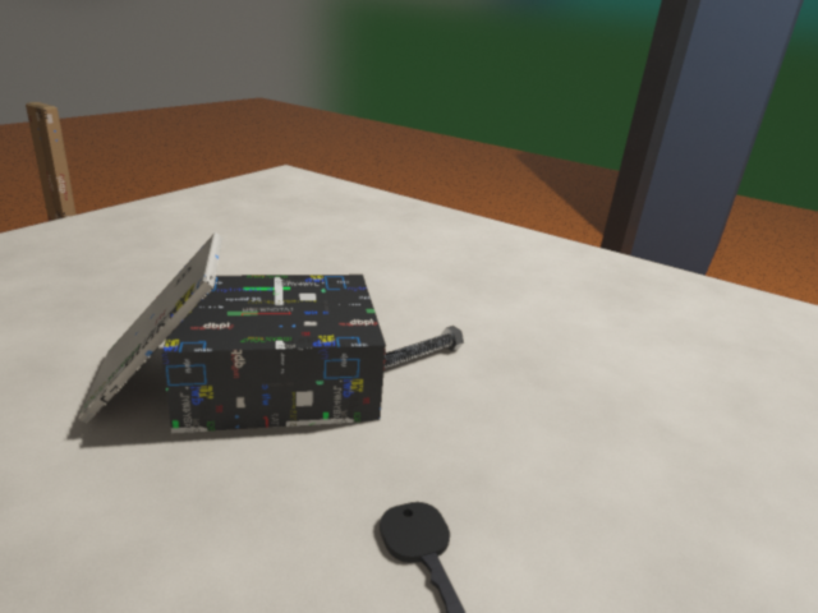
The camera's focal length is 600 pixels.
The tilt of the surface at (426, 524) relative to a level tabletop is 0 deg.
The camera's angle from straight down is 63 deg.
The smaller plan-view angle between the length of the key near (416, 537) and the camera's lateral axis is 69 deg.
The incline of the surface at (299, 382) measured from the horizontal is 90 deg.
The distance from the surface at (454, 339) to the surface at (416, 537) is 140 mm.
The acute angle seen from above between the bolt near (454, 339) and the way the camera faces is 50 deg.
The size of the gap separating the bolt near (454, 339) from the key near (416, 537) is 93 mm.
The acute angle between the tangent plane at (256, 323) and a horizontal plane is 0 deg.
